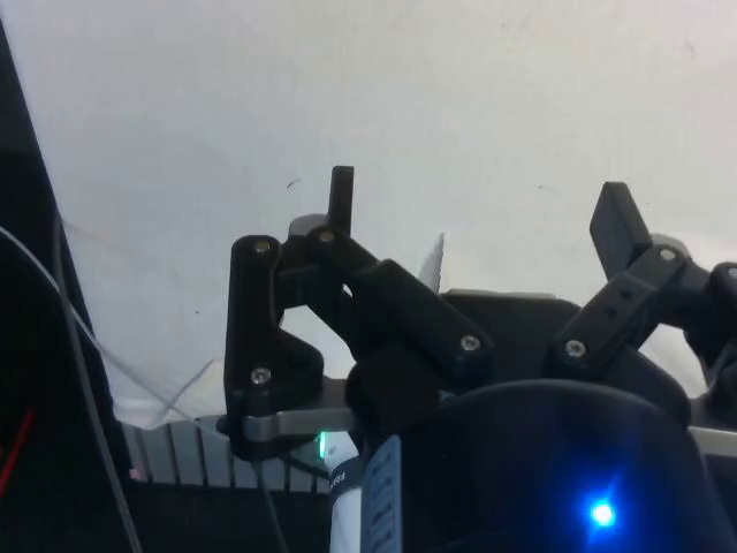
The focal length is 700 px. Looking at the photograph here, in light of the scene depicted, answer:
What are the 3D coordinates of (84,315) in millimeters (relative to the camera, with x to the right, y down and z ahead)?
(-319, 29, 786)

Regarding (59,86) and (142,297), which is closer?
(59,86)

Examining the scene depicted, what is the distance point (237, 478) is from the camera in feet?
3.37

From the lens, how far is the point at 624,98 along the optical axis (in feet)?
1.88

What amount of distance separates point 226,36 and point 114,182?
19.1 centimetres

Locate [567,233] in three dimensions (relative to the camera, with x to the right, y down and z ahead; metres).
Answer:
(0.189, -0.053, 0.675)

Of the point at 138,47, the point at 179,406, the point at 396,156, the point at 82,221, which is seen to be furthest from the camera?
the point at 179,406

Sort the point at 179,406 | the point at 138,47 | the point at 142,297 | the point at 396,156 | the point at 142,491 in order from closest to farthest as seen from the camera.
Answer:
the point at 138,47, the point at 396,156, the point at 142,297, the point at 179,406, the point at 142,491

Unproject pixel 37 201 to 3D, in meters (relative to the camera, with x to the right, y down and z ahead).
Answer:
(-0.319, -0.084, 0.676)

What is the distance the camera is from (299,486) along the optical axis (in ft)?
3.40

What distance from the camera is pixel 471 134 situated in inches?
23.70

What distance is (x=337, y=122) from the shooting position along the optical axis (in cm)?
59.9

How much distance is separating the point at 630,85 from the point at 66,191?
50.9 cm

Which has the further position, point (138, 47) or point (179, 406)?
point (179, 406)

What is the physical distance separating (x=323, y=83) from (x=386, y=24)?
7.1cm

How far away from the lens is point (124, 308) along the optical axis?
0.78 metres

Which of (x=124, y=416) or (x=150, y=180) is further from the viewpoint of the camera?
(x=124, y=416)

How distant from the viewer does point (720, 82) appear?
0.56m

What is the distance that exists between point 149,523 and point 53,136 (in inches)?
28.40

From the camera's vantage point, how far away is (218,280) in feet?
2.42

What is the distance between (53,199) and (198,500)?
57.1 cm

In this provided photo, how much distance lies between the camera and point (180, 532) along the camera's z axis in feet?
3.75

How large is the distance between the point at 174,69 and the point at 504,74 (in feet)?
0.87
